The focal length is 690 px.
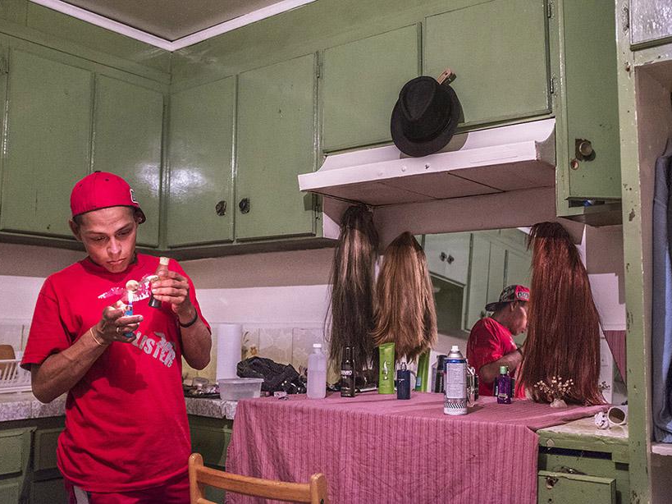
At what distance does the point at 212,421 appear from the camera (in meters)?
2.99

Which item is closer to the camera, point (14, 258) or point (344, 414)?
point (344, 414)

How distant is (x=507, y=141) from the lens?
8.28ft

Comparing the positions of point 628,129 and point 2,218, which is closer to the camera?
point 628,129

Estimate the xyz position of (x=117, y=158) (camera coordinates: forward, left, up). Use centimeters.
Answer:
(365, 116, 49)

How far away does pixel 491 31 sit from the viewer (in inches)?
104

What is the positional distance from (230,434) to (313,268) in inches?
38.9

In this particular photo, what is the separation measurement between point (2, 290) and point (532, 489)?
2850 millimetres

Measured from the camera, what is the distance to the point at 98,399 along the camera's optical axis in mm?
2206

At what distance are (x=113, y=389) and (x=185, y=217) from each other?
1.62 metres

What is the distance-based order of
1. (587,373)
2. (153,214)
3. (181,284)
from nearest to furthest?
(181,284)
(587,373)
(153,214)

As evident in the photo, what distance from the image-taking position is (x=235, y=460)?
105 inches

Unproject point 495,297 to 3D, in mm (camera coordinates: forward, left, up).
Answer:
(2875, -669, -191)

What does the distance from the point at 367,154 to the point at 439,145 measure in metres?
0.40

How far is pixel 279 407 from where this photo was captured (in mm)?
2606

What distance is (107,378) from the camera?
221 centimetres

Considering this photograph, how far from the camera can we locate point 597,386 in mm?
2542

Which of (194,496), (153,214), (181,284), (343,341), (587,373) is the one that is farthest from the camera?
(153,214)

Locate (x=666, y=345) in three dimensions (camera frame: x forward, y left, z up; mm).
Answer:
(1872, -907, -255)

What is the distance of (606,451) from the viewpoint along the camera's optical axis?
76.8 inches

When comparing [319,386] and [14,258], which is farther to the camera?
[14,258]

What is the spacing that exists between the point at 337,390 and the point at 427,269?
675 mm

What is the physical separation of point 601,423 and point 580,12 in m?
1.41
